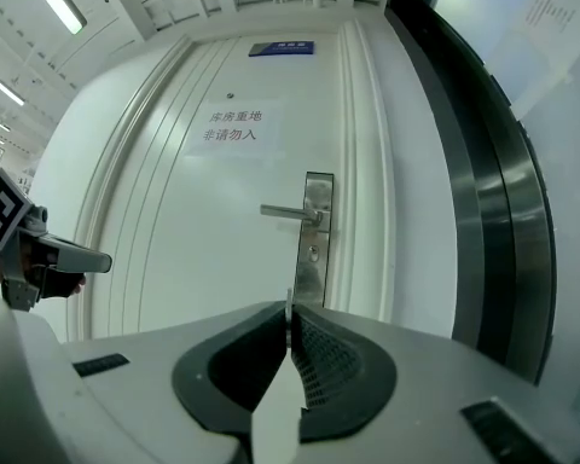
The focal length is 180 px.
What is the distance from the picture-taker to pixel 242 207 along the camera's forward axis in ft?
1.51

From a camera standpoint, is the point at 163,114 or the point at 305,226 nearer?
the point at 305,226

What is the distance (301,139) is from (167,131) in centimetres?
51.6

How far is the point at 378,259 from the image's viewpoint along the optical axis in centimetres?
35.2

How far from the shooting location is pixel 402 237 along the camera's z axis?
0.37 meters

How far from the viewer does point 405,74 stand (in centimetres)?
46.9

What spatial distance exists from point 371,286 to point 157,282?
544mm

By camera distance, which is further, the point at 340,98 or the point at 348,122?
the point at 340,98

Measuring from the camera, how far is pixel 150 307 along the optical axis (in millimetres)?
435

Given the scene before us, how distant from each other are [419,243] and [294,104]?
54.9cm

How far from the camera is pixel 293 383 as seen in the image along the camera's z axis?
0.36 m

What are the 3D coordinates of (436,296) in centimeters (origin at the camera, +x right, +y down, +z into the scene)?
(33.2, 15.5, 34.0)

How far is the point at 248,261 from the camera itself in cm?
43.3

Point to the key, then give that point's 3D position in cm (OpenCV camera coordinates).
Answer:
(289, 312), at (-0.1, 4.6, 10.1)

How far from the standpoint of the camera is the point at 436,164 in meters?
0.40

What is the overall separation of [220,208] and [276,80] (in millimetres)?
522

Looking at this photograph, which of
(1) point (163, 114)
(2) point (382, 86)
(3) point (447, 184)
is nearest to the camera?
(3) point (447, 184)

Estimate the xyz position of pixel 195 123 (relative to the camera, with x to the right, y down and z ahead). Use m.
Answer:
(-0.342, -0.377, 0.542)

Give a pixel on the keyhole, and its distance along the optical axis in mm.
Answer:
[313, 255], 412 mm
